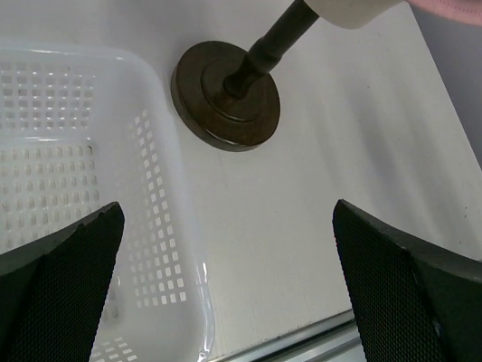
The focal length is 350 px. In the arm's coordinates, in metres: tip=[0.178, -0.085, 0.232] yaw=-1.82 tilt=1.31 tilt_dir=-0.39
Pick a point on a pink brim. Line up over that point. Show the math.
Pink brim: pixel (472, 8)
Going straight down, the gripper lands at: (127, 263)
Error right in the image ≈ 0.129 m
Error up in the image ≈ 0.117 m
Image right, in the arm's axes = (cos(yaw), sin(yaw)) = (cos(-1.82), sin(-1.82)) = (-0.247, -0.969)
Image up, in the arm's axes = (-sin(yaw), cos(yaw)) = (0.969, -0.247)
Move = error right × image right + error up × image up = 0.129 × (-0.247, -0.969) + 0.117 × (0.969, -0.247) = (0.082, -0.154) m
Goal = tip + move = (0.178, -0.085) + (0.082, -0.154) = (0.260, -0.239) m
Distance to move = √(0.082² + (-0.154)²) = 0.174 m
Lined up to begin with (within 0.02 m)? 0.174 ≥ 0.02, so no
